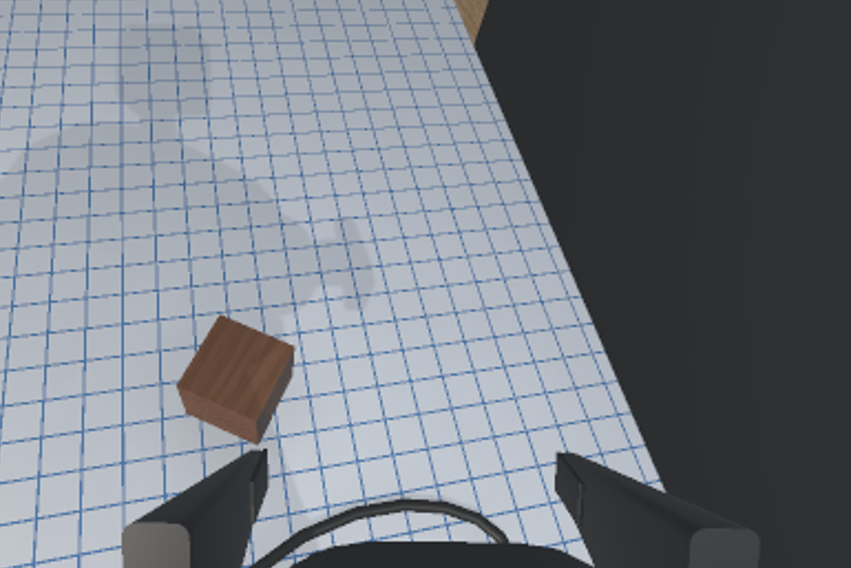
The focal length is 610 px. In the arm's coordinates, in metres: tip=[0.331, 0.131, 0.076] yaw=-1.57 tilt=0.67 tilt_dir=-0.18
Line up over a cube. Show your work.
Cube: at (237, 379)
Where the gripper would land, going straight down: (342, 553)
Offset right in the image ≈ -0.057 m
Offset up in the image ≈ 0.071 m
Image right, in the arm's axes = (cos(yaw), sin(yaw)) = (cos(-1.57), sin(-1.57)) = (0.001, -1.000)
Image up, in the arm's axes = (-sin(yaw), cos(yaw)) = (1.000, 0.001)
Move = offset right × image right + offset up × image up = -0.057 × (0.001, -1.000) + 0.071 × (1.000, 0.001) = (0.071, 0.057) m
New position = tip + move = (0.331, 0.131) + (0.071, 0.057) = (0.402, 0.188) m
Length of the move = √(0.071² + 0.057²) = 0.091 m
Lined up already (within 0.02 m)? 0.091 ≥ 0.02, so no
